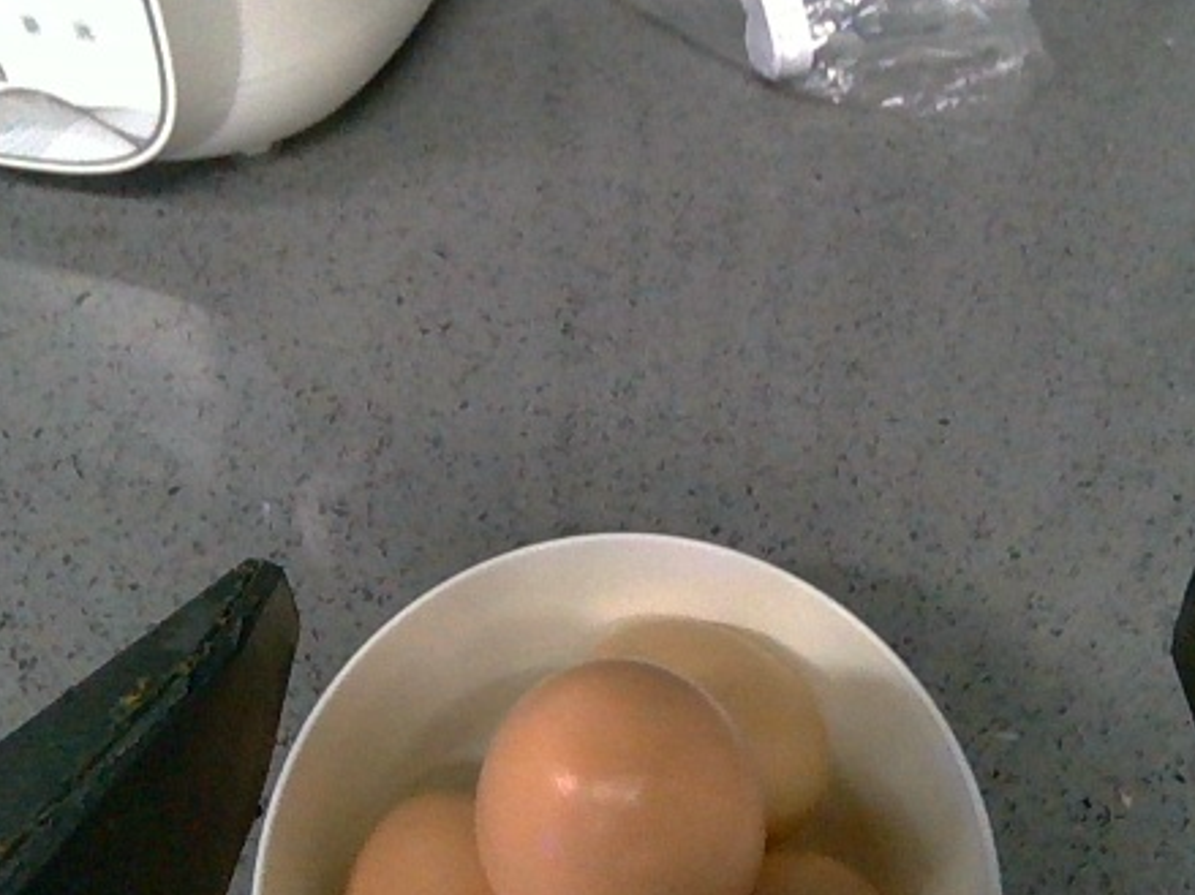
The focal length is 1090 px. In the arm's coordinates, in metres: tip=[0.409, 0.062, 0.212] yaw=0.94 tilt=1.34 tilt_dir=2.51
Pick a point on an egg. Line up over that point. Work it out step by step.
Egg: at (619, 795)
Going straight down, the gripper lands at: (694, 875)
Offset right in the image ≈ -0.010 m
Offset up in the image ≈ 0.007 m
Image right, in the arm's axes = (cos(yaw), sin(yaw)) = (cos(0.94), sin(0.94)) = (0.590, 0.808)
Image up, in the arm's axes = (-sin(yaw), cos(yaw)) = (-0.808, 0.590)
Move = offset right × image right + offset up × image up = -0.010 × (0.590, 0.808) + 0.007 × (-0.808, 0.590) = (-0.012, -0.004) m
Target = tip + move = (0.409, 0.062) + (-0.012, -0.004) = (0.397, 0.058) m
Distance to move = √((-0.012)² + (-0.004)²) = 0.013 m
Lined up to begin with (within 0.02 m)? 0.013 < 0.02, so yes
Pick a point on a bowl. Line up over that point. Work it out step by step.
Bowl: at (415, 705)
Going straight down, the gripper lands at: (694, 875)
Offset right in the image ≈ -0.049 m
Offset up in the image ≈ 0.043 m
Image right, in the arm's axes = (cos(yaw), sin(yaw)) = (cos(0.94), sin(0.94)) = (0.590, 0.808)
Image up, in the arm's axes = (-sin(yaw), cos(yaw)) = (-0.808, 0.590)
Move = offset right × image right + offset up × image up = -0.049 × (0.590, 0.808) + 0.043 × (-0.808, 0.590) = (-0.064, -0.014) m
Target = tip + move = (0.409, 0.062) + (-0.064, -0.014) = (0.345, 0.048) m
Distance to move = √((-0.064)² + (-0.014)²) = 0.066 m
Lined up to begin with (within 0.02 m)? 0.066 ≥ 0.02, so no
